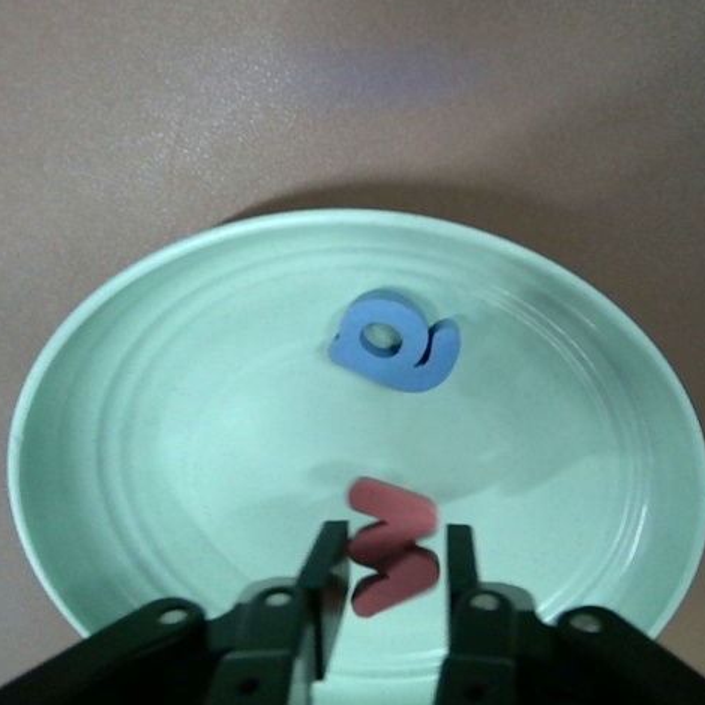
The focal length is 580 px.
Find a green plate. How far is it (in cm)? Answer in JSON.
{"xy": [192, 434], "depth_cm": 17.9}
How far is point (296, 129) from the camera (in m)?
0.144
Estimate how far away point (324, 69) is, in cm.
13.8
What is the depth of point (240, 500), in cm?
19.0
